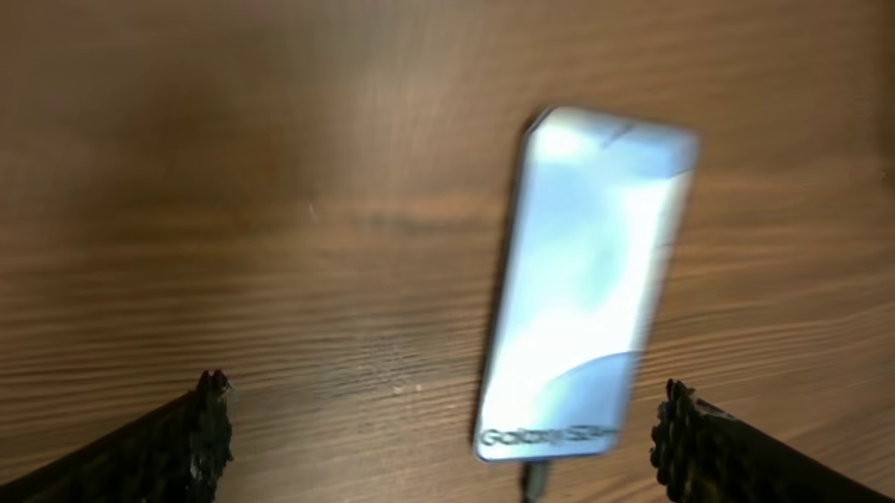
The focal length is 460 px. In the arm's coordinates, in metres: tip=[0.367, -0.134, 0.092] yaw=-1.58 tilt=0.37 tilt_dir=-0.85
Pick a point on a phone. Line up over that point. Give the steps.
Phone: at (607, 162)
Going straight down, the gripper lands at: (381, 286)
Offset right in the image ≈ 0.095 m
Offset up in the image ≈ 0.051 m
Image right, in the arm's axes = (cos(yaw), sin(yaw)) = (cos(-1.58), sin(-1.58)) = (-0.009, -1.000)
Image up, in the arm's axes = (-sin(yaw), cos(yaw)) = (1.000, -0.009)
Move = offset right × image right + offset up × image up = 0.095 × (-0.009, -1.000) + 0.051 × (1.000, -0.009) = (0.050, -0.095) m
Target = tip + move = (0.367, -0.134) + (0.050, -0.095) = (0.417, -0.229) m
Length of the move = √(0.050² + (-0.095)²) = 0.107 m
Already lined up (within 0.02 m)? 0.107 ≥ 0.02, so no
